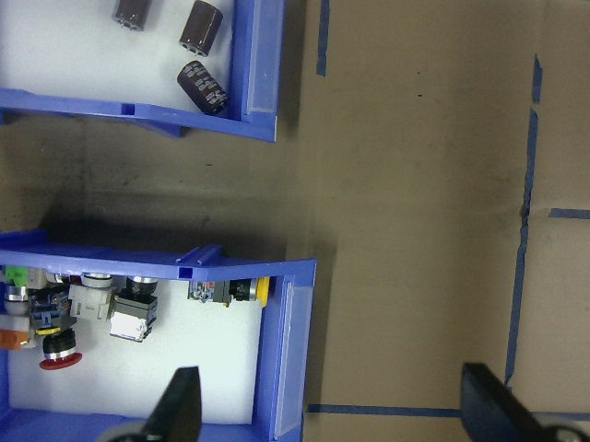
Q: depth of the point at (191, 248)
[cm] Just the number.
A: 46.8
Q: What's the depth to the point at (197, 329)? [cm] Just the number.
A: 45.1
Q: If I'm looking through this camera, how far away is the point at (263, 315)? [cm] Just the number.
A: 45.0
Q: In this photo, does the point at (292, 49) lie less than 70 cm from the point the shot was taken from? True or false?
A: true
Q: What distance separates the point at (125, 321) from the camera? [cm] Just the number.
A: 40.9
